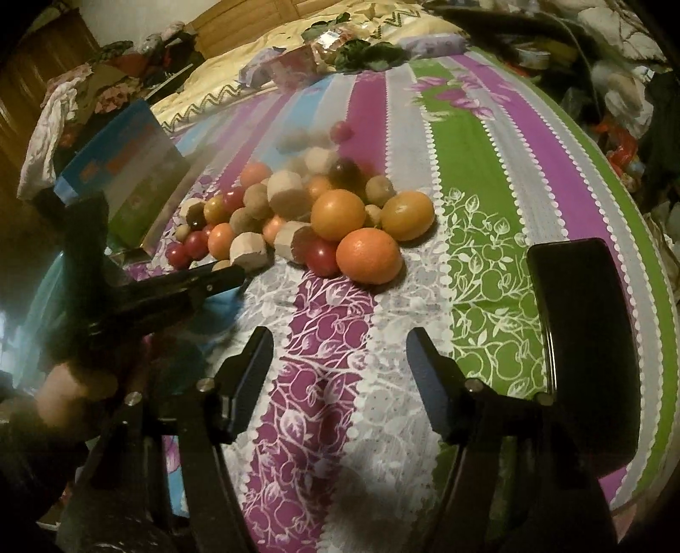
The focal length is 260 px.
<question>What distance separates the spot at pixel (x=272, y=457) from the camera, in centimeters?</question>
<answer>The depth is 13.0 cm.</answer>
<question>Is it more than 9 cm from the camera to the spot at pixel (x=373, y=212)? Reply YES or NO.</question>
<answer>YES.</answer>
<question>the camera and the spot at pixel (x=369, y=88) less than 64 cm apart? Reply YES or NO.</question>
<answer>YES.</answer>
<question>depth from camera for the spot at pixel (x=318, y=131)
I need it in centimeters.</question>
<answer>33.1 cm from the camera.</answer>
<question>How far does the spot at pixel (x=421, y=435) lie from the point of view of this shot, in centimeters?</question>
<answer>The depth is 11.5 cm.</answer>
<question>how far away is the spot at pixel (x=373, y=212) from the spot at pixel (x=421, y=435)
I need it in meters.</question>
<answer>~0.159 m</answer>
